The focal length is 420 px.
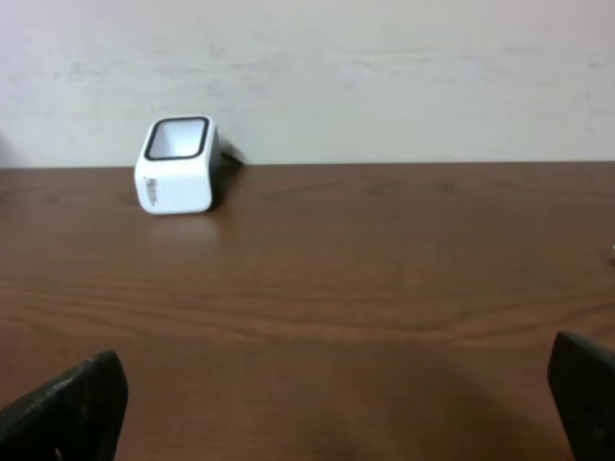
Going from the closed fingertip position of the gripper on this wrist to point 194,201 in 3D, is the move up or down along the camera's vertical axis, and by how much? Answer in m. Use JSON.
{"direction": "up", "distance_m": 0.069}

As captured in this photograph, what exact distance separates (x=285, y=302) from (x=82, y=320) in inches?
6.87

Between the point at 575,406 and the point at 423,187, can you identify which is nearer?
the point at 575,406

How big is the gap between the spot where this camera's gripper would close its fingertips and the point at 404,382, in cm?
21.3

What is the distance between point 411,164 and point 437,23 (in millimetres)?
188

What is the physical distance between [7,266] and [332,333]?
35.5 cm

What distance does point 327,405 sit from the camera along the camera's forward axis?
27.5cm

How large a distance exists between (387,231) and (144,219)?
11.55 inches

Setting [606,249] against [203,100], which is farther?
[203,100]

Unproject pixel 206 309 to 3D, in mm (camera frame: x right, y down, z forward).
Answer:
(-87, 68, 366)

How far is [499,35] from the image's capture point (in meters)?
0.51

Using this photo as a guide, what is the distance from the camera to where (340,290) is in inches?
14.73

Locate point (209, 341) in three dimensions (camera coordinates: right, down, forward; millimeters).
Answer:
(-77, 88, 334)

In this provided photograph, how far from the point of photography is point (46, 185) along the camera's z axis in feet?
2.05

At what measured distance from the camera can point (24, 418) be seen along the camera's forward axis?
6.7 cm

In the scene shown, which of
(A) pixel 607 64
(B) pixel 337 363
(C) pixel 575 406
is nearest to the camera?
(C) pixel 575 406

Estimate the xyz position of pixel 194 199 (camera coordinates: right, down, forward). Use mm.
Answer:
(-135, -38, 504)

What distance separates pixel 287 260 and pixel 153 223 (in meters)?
0.19

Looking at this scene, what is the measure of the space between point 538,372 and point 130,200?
19.95 inches

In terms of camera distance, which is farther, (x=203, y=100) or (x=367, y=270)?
(x=203, y=100)

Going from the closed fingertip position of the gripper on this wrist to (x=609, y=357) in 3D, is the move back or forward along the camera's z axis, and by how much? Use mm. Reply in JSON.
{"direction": "back", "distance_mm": 21}

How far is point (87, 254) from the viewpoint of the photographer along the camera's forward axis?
0.46 meters

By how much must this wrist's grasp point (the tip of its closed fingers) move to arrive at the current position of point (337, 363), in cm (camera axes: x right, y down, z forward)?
(1.8, 6.3, 21.0)

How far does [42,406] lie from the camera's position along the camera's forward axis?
0.07 metres

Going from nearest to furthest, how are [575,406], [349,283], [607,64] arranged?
[575,406] → [349,283] → [607,64]

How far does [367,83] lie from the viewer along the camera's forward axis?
555 mm

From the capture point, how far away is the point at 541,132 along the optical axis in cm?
55.9
